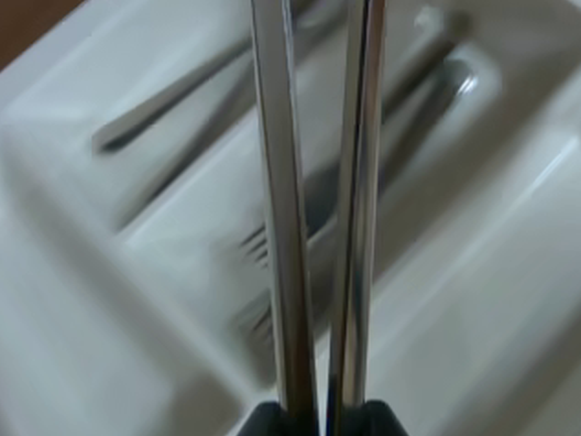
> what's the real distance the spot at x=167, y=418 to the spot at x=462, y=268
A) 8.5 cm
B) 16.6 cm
B)
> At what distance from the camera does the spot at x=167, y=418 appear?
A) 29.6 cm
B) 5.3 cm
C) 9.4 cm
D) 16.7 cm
A)
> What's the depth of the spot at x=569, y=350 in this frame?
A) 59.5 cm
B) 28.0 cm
B)
